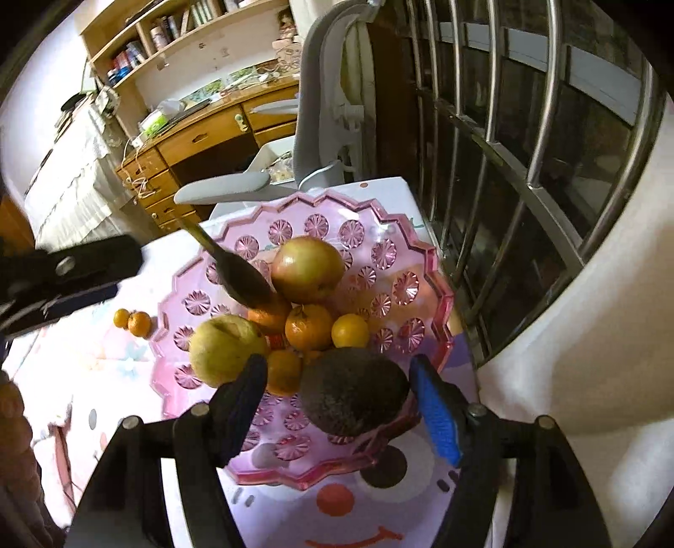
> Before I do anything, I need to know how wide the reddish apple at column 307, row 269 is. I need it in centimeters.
I'd say 5.9 centimeters.
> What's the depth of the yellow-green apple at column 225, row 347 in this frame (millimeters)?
181 millimeters or so.
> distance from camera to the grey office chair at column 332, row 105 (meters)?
0.430 meters from the camera.
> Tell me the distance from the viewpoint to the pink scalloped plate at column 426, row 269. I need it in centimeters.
The camera is 19.1 centimeters from the pink scalloped plate at column 426, row 269.
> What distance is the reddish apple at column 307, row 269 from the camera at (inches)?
Around 8.2 inches.
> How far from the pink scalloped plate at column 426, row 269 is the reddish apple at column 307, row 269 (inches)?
Looks like 3.7 inches.
